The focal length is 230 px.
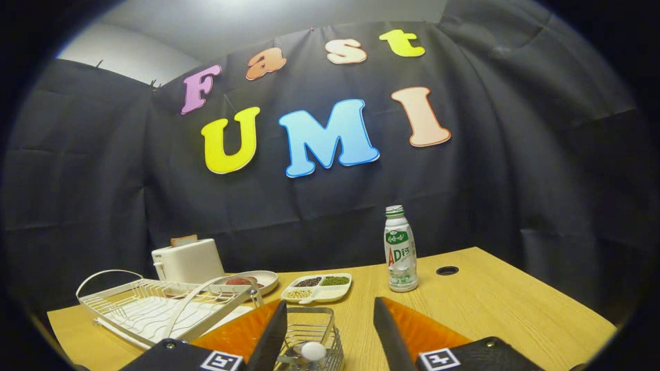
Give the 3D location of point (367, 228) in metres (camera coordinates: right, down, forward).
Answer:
(0.126, 0.165, 0.741)

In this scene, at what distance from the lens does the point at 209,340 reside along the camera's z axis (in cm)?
7.2

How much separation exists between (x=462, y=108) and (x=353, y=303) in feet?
2.757

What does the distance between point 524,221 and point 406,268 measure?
531 mm

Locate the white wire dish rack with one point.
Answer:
(150, 304)

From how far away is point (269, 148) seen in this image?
0.828 metres

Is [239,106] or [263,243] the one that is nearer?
[263,243]

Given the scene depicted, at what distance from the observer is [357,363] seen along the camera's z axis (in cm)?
18.8

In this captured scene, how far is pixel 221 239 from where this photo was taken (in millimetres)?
809

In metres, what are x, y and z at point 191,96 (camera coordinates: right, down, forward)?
(-0.711, -0.559, 0.936)

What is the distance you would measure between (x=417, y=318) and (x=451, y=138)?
0.786 meters

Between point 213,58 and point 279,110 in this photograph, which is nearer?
point 279,110

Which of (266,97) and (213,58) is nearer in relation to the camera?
(266,97)

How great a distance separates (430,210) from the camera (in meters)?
0.705

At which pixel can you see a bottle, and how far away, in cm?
(400, 249), 39.6 cm

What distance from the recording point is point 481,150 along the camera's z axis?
0.683m

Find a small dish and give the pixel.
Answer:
(254, 279)

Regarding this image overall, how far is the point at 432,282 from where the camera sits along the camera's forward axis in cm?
39.7

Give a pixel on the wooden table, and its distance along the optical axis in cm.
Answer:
(507, 314), 19.4 cm

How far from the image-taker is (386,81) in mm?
800

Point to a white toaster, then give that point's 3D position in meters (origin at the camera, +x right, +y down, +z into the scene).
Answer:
[186,259], at (-0.403, 0.222, 0.508)

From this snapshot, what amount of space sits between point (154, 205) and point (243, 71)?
0.856 metres
